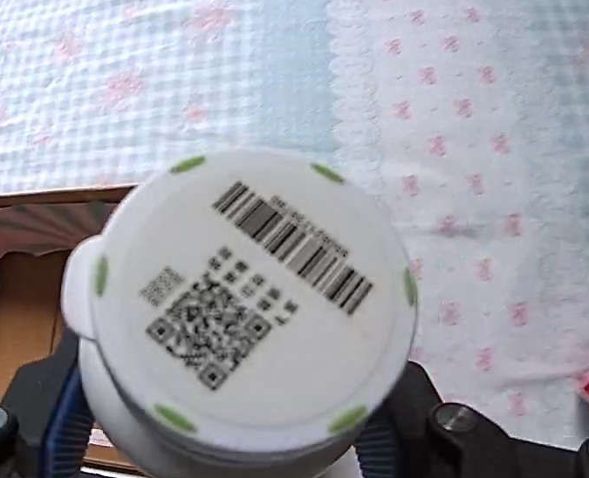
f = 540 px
| camera range to the spot at <477, 376> | 0.31 meters |
| farther of the spot at <213, 371> and the bed seen at <519, 4> | the bed seen at <519, 4> |
| line length the bed seen at <519, 4> to the spot at <152, 239> | 0.41 meters |
| the spot at <442, 23> distance from lens | 0.39 meters |
